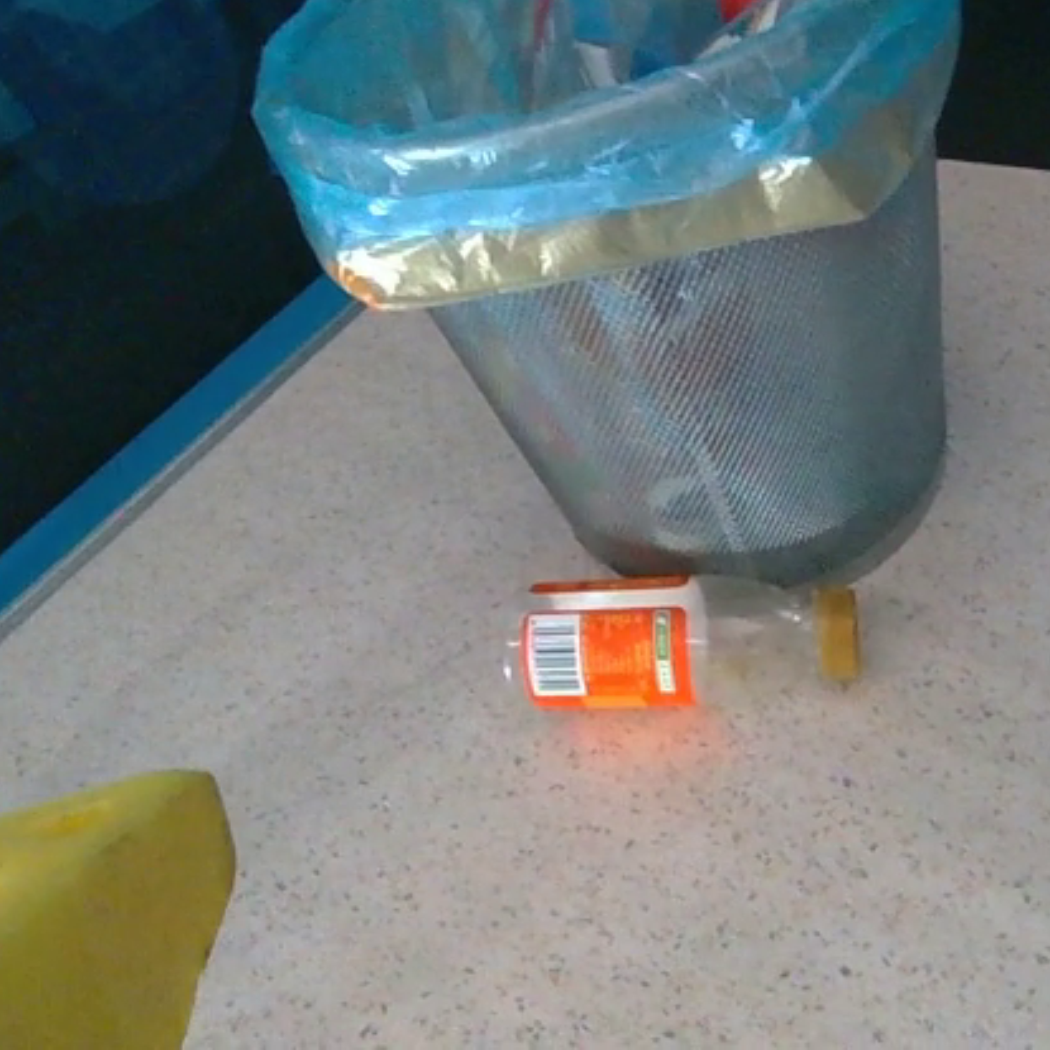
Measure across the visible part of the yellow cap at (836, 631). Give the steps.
Real size ~ 4.1 cm
Opposite edges: (833, 587), (840, 683)
Apparent size = sqrt((840 - 833)**2 + (683 - 587)**2) = 96 px
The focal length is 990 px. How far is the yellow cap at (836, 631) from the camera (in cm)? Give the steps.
Depth = focal length * real size / apparent size = 990 * 4.1 / 96 = 42.3 cm
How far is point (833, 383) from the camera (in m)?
0.39
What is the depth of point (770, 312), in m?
0.35
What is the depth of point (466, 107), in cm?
48.1
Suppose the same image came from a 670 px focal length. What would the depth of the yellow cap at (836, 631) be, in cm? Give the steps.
Depth = focal length * real size / apparent size = 670 * 4.1 / 96 = 28.6 cm
